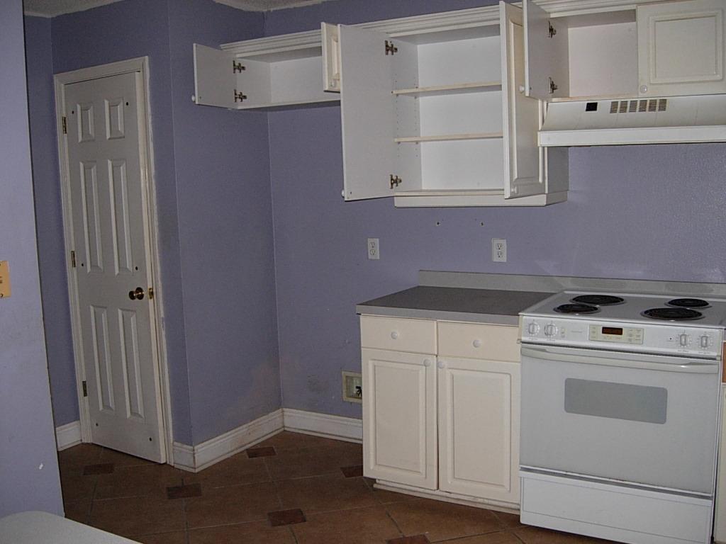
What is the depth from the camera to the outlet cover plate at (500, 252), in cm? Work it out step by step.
Edges: (499, 238), (499, 262)
Actual size across the view: about 11.8 cm
Apparent size = 262 - 238 = 24 px
Focal length: about 750 px
Depth = focal length * actual size / apparent size = 750 * 11.8 / 24 = 368.8 cm
